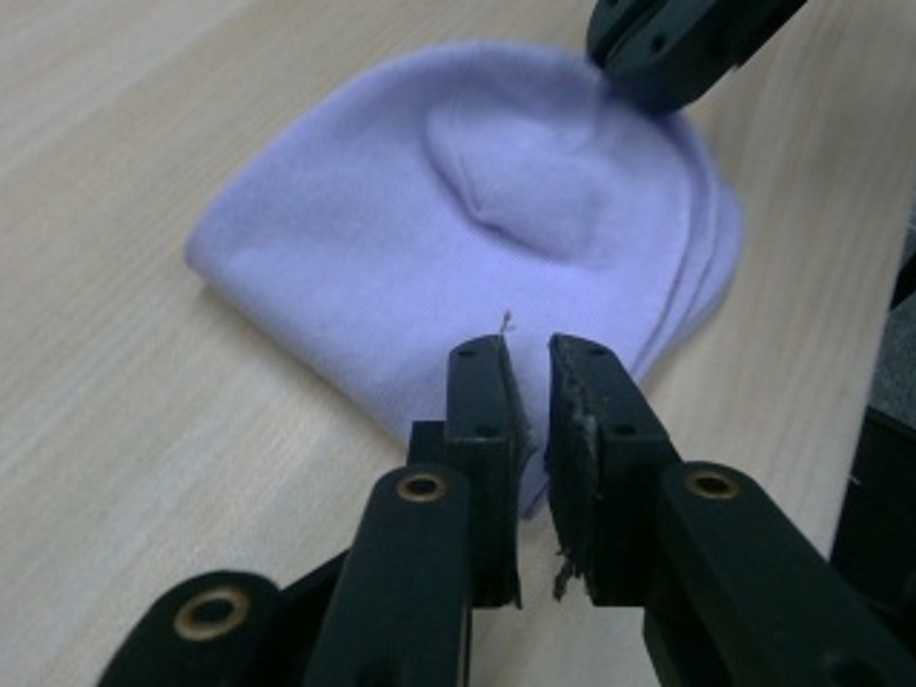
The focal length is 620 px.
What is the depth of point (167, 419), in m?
0.119
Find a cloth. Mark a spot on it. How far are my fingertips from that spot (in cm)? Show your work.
Where the fingertips would meet: pixel (531, 385), depth ≈ 11.4 cm
Cloth: pixel (502, 216), depth ≈ 12.3 cm
Ahead = object depth - fingertip depth = 12.3 - 11.4 = 0.9 cm
Right of the fingertips ≈ -0.5 cm
Down from the fingertips ≈ -3.3 cm
Straight-line distance = sqrt(ahead^2 + right^2 + down^2) = sqrt(0.9^2 + (-0.5)^2 + (-3.3)^2) = 3.5 cm
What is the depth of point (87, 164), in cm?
14.4
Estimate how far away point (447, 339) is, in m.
0.111
